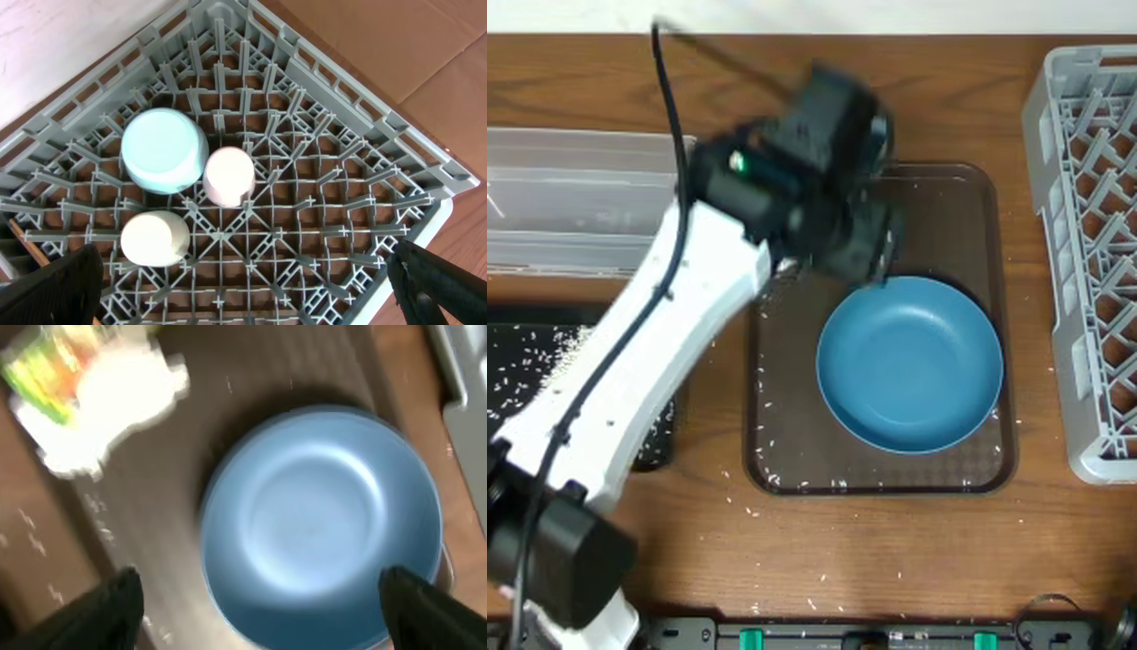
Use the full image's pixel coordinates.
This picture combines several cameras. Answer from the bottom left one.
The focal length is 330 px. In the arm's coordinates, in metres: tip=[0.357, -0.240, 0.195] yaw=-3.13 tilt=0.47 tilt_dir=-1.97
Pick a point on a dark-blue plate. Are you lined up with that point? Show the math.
Dark-blue plate: pixel (323, 522)
Spot straight below the gripper: (213, 500)
Error right in the picture ≈ 0.104 m
Error up in the picture ≈ -0.024 m
Picture right, in the arm's axes = (cos(yaw), sin(yaw)) = (cos(-3.13), sin(-3.13)) = (-1.000, -0.012)
Picture up, in the arm's axes = (-sin(yaw), cos(yaw)) = (0.012, -1.000)
Move = error right · picture right + error up · picture up = 0.104 · (-1.000, -0.012) + (-0.024) · (0.012, -1.000) = (-0.104, 0.023) m
Goal = tip + move = (0.357, -0.240) + (-0.104, 0.023) = (0.253, -0.217) m
Length of the move = √((-0.104)² + 0.023²) = 0.107 m
Lined up (within 0.02 m)? 0.107 ≥ 0.02, so no
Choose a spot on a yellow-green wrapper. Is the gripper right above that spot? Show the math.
Yellow-green wrapper: pixel (83, 343)
Spot straight below the gripper: (213, 500)
Error right in the picture ≈ -0.100 m
Error up in the picture ≈ 0.120 m
Picture right, in the arm's axes = (cos(yaw), sin(yaw)) = (cos(-3.13), sin(-3.13)) = (-1.000, -0.012)
Picture up, in the arm's axes = (-sin(yaw), cos(yaw)) = (0.012, -1.000)
Move = error right · picture right + error up · picture up = -0.100 · (-1.000, -0.012) + 0.120 · (0.012, -1.000) = (0.101, -0.119) m
Goal = tip + move = (0.357, -0.240) + (0.101, -0.119) = (0.458, -0.359) m
Length of the move = √(0.101² + (-0.119)²) = 0.156 m
Lined up (within 0.02 m)? 0.156 ≥ 0.02, so no
